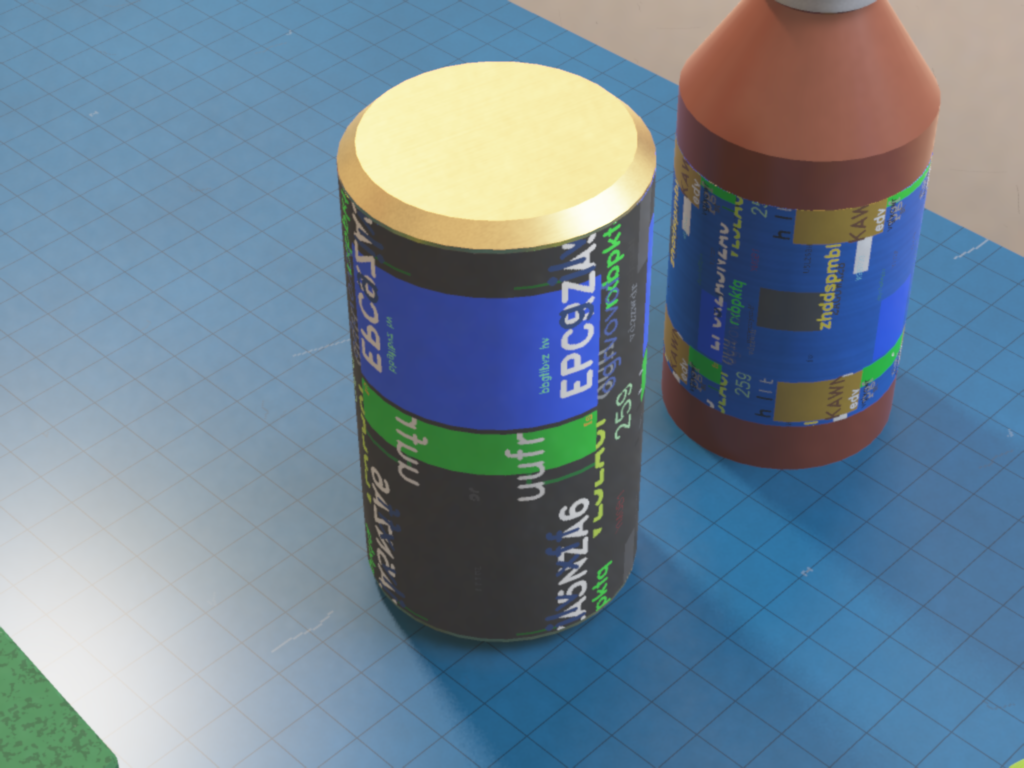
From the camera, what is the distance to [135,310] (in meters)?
0.557

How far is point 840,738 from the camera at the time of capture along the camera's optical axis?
44.0cm

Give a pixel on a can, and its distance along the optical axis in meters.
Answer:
(499, 343), 0.398 meters

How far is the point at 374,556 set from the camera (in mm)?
466

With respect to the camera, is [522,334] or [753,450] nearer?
[522,334]

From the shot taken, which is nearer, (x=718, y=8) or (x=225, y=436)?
(x=225, y=436)

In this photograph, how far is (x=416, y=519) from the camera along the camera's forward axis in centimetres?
43.9

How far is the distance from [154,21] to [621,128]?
1.032 ft

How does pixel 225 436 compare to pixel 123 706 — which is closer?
pixel 123 706

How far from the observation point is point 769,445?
501mm

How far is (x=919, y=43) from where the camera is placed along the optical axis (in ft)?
2.477

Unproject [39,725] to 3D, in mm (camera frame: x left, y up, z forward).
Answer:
(97, -70, 405)

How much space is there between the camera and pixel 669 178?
0.604 meters

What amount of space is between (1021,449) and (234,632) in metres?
0.207

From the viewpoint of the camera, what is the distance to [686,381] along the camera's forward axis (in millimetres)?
505

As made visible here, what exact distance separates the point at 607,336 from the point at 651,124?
231 millimetres

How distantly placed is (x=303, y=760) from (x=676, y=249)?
0.507ft

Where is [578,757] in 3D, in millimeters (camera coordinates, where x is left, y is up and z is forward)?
(-15, -83, 437)
